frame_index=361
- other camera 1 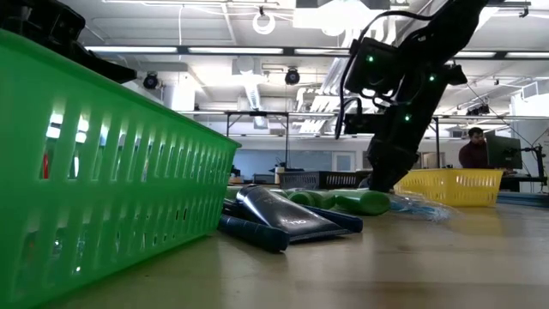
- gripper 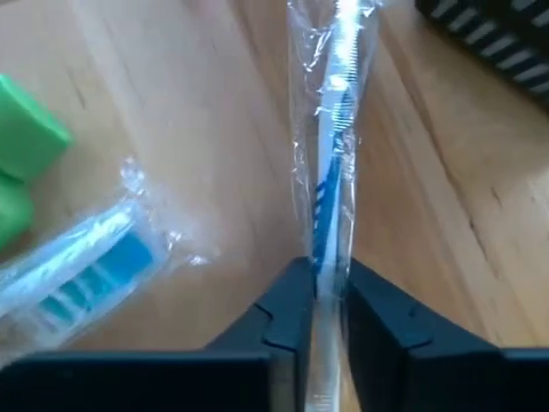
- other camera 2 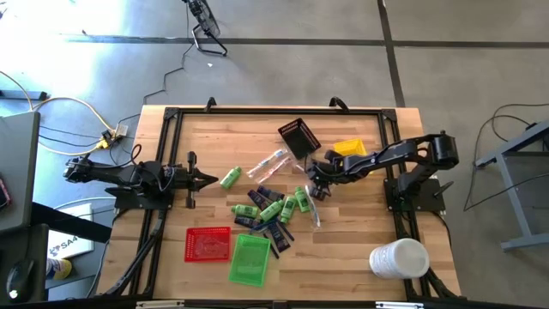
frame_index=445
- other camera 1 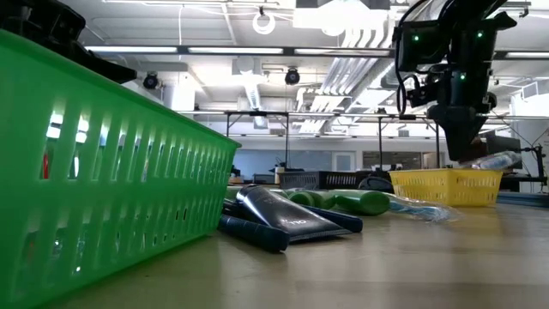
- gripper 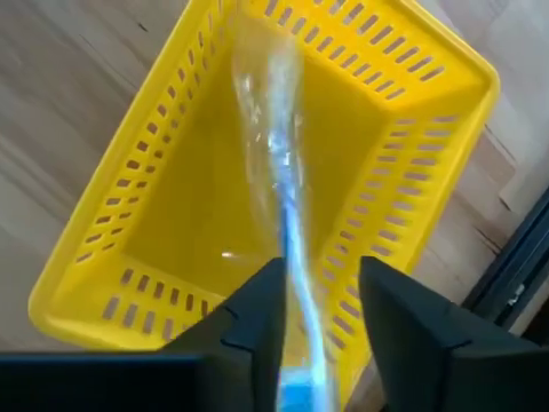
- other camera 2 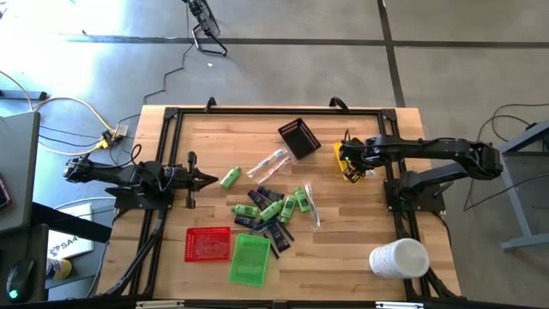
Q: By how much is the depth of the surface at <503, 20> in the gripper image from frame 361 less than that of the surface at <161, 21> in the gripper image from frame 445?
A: 6.4 cm.
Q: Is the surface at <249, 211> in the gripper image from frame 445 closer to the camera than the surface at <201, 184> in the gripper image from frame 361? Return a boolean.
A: False
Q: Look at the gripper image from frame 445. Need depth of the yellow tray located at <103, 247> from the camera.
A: About 13.7 cm.
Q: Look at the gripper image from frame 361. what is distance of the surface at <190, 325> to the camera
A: About 11.1 cm.
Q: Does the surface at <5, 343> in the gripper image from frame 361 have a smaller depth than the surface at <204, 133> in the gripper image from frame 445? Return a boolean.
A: True
